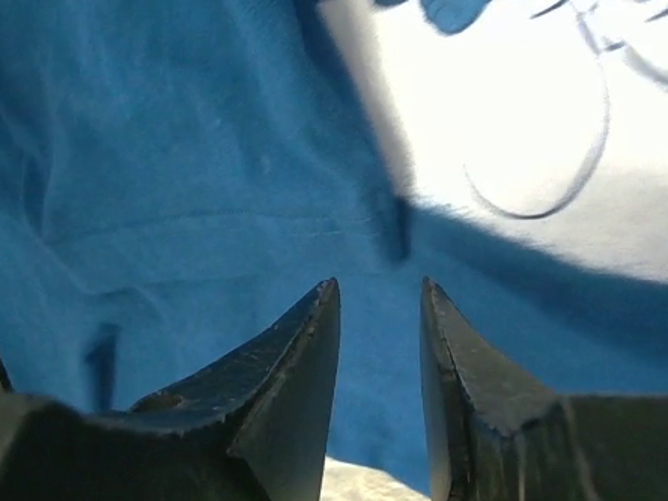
1. Moving left or right — which one takes the gripper toward the blue t-shirt at (203,89)? Return JSON.
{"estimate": "left"}
2. Horizontally in the frame, is the blue cloth at (143,161) to the right or left of the hand? Return JSON.
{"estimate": "left"}
